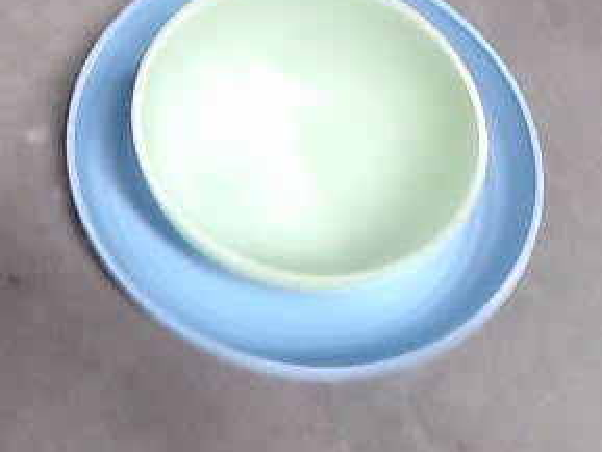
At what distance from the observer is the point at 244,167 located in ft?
1.342

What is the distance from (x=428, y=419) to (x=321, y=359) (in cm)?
5.2

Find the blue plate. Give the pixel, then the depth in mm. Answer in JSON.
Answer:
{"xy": [494, 263], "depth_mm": 400}

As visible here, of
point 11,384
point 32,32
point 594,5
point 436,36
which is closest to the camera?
point 11,384

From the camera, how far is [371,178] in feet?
1.375

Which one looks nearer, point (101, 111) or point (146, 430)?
point (146, 430)

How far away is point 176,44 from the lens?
375 mm

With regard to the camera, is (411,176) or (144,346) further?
(411,176)

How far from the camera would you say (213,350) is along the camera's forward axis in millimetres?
357

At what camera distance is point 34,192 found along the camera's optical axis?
0.394 m

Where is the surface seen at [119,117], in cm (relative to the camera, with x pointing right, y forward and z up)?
(-7.8, 40.3, 4.7)

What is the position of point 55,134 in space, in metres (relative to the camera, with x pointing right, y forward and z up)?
(-0.107, 0.407, 0.040)

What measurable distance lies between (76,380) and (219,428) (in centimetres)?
6.0

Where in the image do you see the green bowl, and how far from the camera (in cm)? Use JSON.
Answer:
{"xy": [311, 123], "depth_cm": 42.8}

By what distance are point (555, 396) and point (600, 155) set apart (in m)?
0.121

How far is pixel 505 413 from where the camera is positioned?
1.294 ft

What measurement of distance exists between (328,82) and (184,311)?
12.8 cm

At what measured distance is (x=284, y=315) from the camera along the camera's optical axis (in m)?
0.385

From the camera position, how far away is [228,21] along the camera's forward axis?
0.389 m
